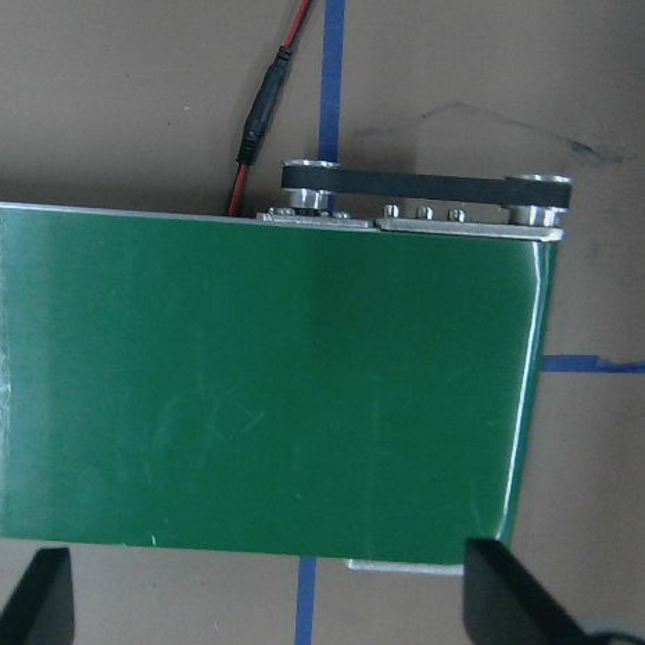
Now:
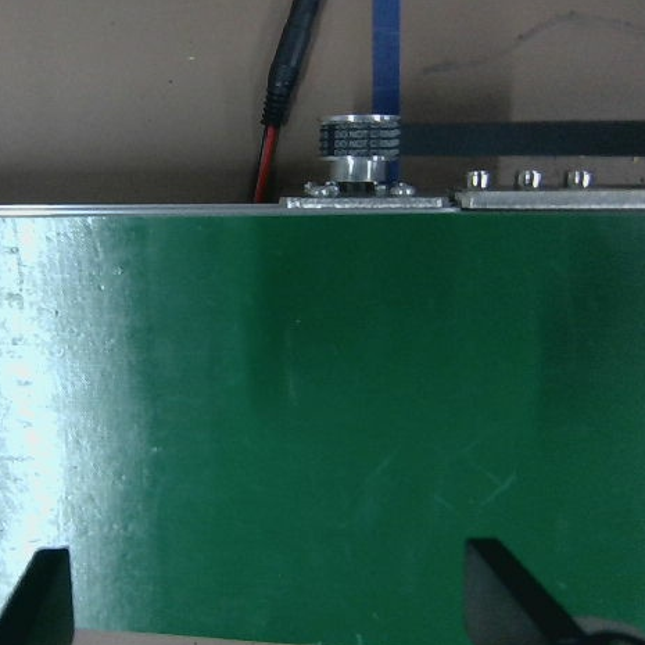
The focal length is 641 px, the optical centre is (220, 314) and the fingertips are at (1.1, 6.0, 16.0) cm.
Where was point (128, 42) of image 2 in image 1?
[138, 91]
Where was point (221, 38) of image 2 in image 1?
[210, 96]
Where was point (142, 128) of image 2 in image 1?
[144, 156]
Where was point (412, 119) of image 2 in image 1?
[347, 167]
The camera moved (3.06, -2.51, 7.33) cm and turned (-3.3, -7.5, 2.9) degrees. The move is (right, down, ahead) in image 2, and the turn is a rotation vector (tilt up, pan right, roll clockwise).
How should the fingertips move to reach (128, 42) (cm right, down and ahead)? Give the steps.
Match in image 1: (138, 91)
Lens distortion: small
Corrected for the turn = (138, 91) rotated by (3.3, 7.5, -2.9) degrees = (209, 53)
Shift in x = 209 − 128 = 81 px
Pixels from centre = 209 − 220 = -11 px
Depth = (focal length × move right − pixels from centre × move ahead) ÷ shift = (641 × 3.06 − (-11) × 7.33) ÷ 81 = (1961.46 − (-80.63)) ÷ 81 = 2042.09 ÷ 81 = 25.2 cm
Right of the camera = (x − centre x) × depth ÷ focal length = (128 − 220) × 25.2 ÷ 641 = -3.6 cm
Down from the camera = (y − centre y) × depth ÷ focal length = (42 − 314) × 25.2 ÷ 641 = -10.7 cm
From the fingertips = (right, down, depth) − fingertips = (-3.6, -10.7, 25.2) − (1.1, 6.0, 16.0) = (-4.7, -16.7, 9.2) cm
Is that point where the fingertips would close? no
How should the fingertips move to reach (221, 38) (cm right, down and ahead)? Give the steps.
Match in image 1: (210, 96)
Lens distortion: small
Corrected for the turn = (210, 96) rotated by (3.3, 7.5, -2.9) degrees = (283, 51)
Shift in x = 283 − 221 = 62 px
Pixels from centre = 283 − 220 = 63 px
Depth = (focal length × move right − pixels from centre × move ahead) ÷ shift = (641 × 3.06 − 63 × 7.33) ÷ 62 = (1961.46 − 461.79) ÷ 62 = 1499.67 ÷ 62 = 24.2 cm
Right of the camera = (x − centre x) × depth ÷ focal length = (221 − 220) × 24.2 ÷ 641 = 0.0 cm
Down from the camera = (y − centre y) × depth ÷ focal length = (38 − 314) × 24.2 ÷ 641 = -10.4 cm
From the fingertips = (right, down, depth) − fingertips = (0.0, -10.4, 24.2) − (1.1, 6.0, 16.0) = (-1.1, -16.4, 8.2) cm
Is that point where the fingertips would close? no
